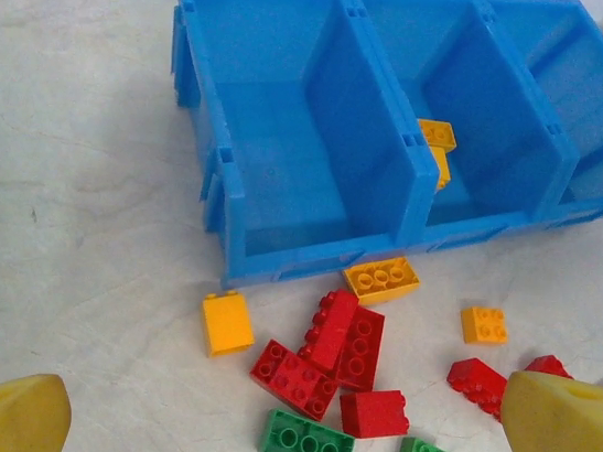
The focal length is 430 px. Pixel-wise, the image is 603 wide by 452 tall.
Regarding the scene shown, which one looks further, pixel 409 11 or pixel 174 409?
pixel 409 11

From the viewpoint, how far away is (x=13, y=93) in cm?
37.5

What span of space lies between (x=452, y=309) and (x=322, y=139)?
0.210 m

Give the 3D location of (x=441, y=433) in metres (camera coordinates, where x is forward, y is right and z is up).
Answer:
(0.361, 0.116, -0.173)

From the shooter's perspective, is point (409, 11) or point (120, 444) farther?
point (409, 11)

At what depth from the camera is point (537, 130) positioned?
0.399 m

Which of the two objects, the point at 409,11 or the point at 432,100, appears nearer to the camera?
the point at 409,11

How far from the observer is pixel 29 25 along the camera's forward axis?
41.0cm

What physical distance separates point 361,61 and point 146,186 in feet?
0.704

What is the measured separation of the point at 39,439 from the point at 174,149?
0.346 m

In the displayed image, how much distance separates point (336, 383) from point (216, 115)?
21.7 cm

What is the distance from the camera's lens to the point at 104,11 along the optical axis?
0.445 meters

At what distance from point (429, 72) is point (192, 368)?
0.415m

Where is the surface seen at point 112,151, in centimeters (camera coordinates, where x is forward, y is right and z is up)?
(38.0, -16.9, 6.7)

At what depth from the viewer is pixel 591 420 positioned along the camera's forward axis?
7.0cm

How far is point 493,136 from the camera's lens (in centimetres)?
44.4

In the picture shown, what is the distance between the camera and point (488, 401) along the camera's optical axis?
364 mm

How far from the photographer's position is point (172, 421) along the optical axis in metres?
0.304

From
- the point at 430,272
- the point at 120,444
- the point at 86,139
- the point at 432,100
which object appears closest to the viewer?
the point at 120,444

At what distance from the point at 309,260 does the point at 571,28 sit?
17.21 inches

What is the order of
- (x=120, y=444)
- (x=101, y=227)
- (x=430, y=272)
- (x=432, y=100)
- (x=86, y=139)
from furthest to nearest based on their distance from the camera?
(x=432, y=100) > (x=430, y=272) > (x=86, y=139) > (x=101, y=227) > (x=120, y=444)

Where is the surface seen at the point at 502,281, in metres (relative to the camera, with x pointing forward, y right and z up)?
(0.448, 0.204, -0.057)

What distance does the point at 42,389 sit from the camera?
0.267 feet
